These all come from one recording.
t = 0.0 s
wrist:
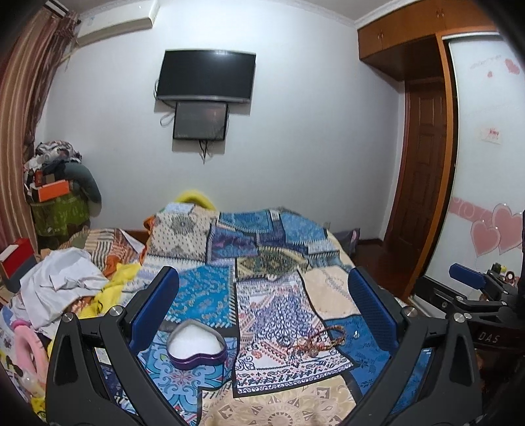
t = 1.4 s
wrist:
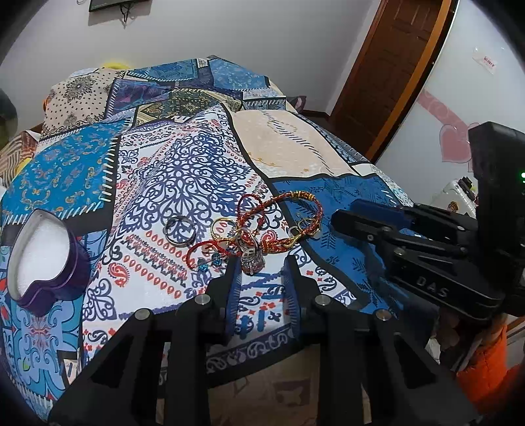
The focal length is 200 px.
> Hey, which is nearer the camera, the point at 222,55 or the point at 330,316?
point at 330,316
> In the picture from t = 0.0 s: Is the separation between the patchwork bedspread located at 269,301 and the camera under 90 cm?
Yes
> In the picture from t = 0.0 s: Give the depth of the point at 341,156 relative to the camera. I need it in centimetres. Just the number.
175
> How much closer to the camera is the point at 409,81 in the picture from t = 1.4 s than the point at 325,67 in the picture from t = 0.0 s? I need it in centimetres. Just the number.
74
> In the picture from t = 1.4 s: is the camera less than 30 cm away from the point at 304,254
Yes
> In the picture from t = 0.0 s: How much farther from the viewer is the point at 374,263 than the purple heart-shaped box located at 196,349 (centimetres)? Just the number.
156
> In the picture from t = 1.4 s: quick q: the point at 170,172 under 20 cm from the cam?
Yes
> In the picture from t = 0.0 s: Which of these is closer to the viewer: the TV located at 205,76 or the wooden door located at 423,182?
TV
